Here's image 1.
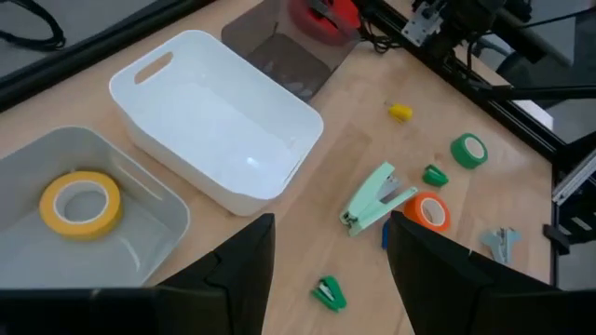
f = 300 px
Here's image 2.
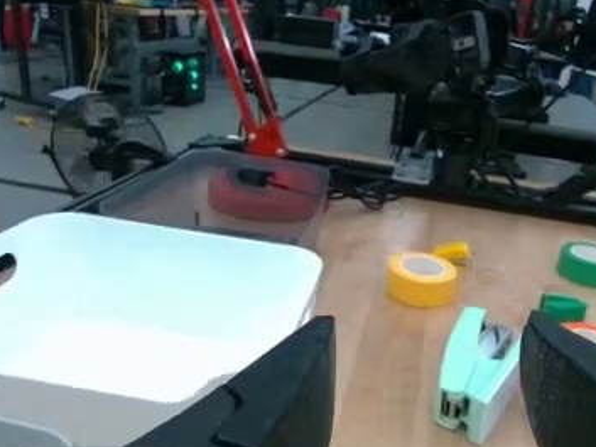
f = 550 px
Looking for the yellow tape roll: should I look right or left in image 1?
left
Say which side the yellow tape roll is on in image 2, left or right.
right
